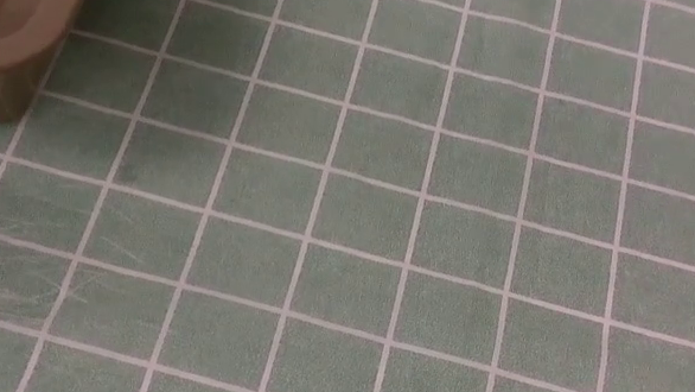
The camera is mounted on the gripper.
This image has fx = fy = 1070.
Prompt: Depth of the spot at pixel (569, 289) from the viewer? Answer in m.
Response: 0.511 m.

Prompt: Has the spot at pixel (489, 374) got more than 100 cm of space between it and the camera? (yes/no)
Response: No.

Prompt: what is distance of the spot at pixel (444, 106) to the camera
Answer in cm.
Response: 55.7 cm.

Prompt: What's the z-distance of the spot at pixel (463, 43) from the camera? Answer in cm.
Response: 58.0 cm.

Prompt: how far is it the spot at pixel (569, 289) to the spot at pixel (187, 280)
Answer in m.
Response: 0.180 m.

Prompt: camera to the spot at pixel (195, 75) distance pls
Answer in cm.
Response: 54.6 cm.

